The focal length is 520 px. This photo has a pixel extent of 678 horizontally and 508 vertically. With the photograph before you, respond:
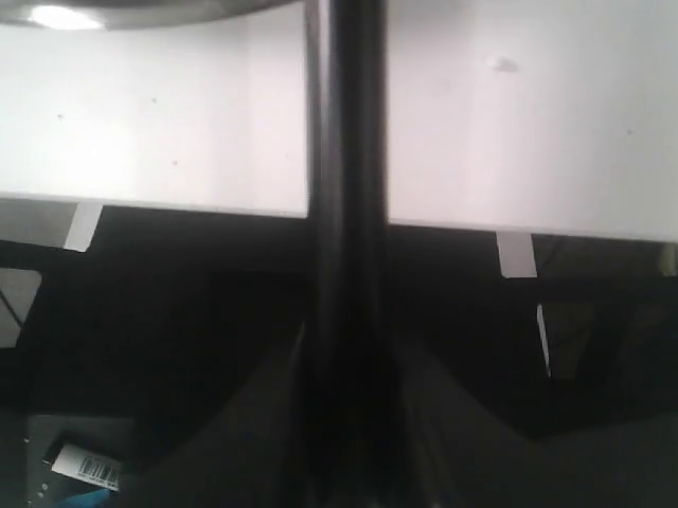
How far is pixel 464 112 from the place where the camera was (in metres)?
0.11

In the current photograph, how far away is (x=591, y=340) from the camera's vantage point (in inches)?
12.34

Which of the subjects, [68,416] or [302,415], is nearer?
[302,415]

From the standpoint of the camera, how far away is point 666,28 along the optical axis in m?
0.10

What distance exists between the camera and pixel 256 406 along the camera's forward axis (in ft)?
0.29

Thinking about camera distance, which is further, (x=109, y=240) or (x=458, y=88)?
(x=109, y=240)

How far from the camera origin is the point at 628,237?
125mm

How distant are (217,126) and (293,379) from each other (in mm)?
56

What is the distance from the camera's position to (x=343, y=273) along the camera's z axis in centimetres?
9.9

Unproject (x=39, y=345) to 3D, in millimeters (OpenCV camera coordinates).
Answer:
(-165, 62, 291)

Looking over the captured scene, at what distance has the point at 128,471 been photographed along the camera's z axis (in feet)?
0.91

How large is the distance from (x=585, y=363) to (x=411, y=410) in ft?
0.89

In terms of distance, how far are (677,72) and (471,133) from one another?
0.04 metres

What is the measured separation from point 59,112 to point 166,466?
0.262 ft

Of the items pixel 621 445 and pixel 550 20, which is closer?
pixel 550 20

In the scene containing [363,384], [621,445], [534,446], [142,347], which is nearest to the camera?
[534,446]

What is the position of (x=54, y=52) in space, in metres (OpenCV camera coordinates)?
(-0.058, -0.037, 0.108)

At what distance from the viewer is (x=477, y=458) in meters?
0.07

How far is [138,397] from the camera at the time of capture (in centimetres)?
28.0

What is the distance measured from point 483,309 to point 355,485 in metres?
0.25

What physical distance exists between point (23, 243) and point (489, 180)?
0.968 ft

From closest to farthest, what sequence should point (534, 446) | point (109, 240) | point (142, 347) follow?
1. point (534, 446)
2. point (142, 347)
3. point (109, 240)

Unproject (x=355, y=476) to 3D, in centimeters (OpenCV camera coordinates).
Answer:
(0.3, 4.6, 9.9)
